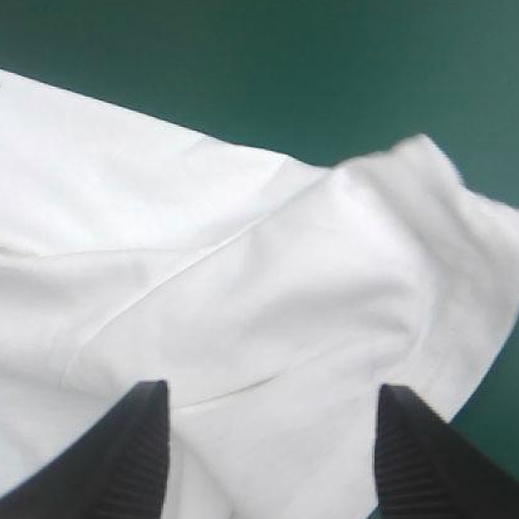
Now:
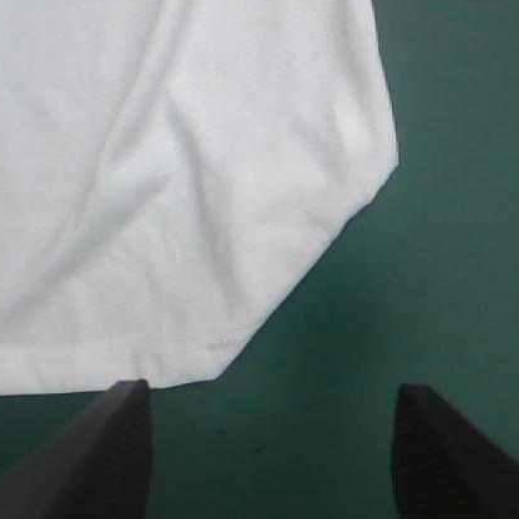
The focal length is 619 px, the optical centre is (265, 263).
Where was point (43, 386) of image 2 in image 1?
out of view
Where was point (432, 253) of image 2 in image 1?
out of view
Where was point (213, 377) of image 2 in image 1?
out of view
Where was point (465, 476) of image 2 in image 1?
on the gripper
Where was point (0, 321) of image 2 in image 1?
out of view
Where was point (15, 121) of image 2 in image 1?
out of view
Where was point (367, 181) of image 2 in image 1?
out of view
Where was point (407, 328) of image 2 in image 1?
out of view
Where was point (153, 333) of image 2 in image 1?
out of view
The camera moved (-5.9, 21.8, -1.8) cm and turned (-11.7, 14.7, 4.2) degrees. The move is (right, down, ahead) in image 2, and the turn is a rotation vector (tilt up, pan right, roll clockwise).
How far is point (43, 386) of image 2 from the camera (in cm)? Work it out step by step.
In image 1: out of view, so can't triangulate
Depth: about 29.2 cm
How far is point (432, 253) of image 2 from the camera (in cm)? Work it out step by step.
In image 1: out of view, so can't triangulate
Depth: about 27.7 cm
